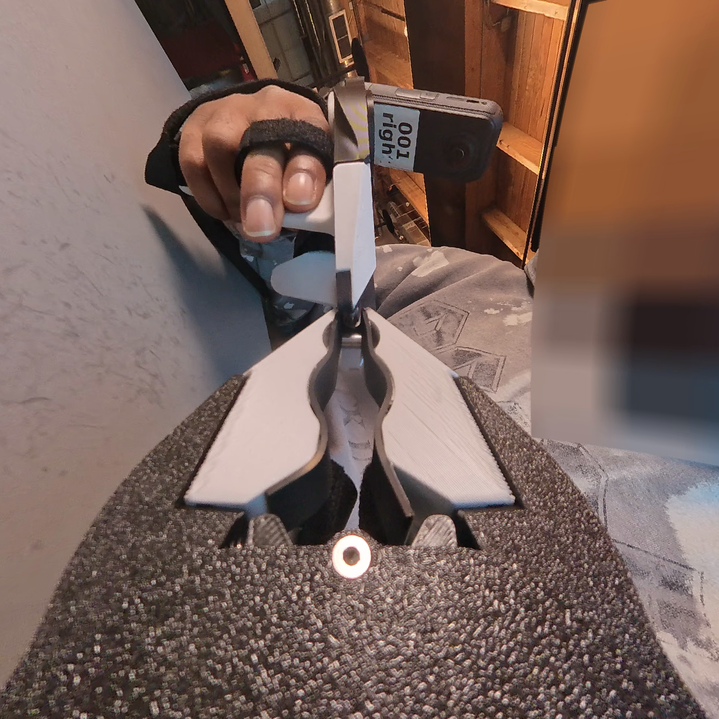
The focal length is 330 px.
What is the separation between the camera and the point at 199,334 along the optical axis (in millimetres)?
205

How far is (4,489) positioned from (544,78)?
4525 millimetres

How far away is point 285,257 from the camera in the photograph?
13.77 inches

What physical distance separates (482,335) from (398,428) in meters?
0.274

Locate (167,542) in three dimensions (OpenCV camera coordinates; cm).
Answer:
(-3.3, 3.2, 5.9)

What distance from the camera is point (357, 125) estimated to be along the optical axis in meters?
0.140

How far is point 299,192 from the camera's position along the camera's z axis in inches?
5.29

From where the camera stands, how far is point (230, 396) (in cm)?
8.8

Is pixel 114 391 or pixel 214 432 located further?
pixel 114 391

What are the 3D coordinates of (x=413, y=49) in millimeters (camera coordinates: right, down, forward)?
(595, -3445, 3512)

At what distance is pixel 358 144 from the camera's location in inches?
5.38

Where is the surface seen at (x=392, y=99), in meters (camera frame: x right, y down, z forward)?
(0.020, -0.163, 0.199)

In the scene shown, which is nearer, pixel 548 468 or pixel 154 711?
pixel 154 711

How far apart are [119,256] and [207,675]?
0.178m

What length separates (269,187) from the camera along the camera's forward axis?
132mm

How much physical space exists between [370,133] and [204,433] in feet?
0.662

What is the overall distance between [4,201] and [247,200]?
0.080m

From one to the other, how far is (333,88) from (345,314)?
125mm

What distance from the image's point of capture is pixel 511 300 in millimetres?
350

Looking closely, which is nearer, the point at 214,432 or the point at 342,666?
the point at 342,666

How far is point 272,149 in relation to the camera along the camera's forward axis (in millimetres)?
138

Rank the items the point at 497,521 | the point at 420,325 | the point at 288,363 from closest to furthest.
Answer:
the point at 497,521 < the point at 288,363 < the point at 420,325

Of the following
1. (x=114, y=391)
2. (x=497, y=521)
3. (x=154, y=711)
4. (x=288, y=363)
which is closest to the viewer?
(x=154, y=711)
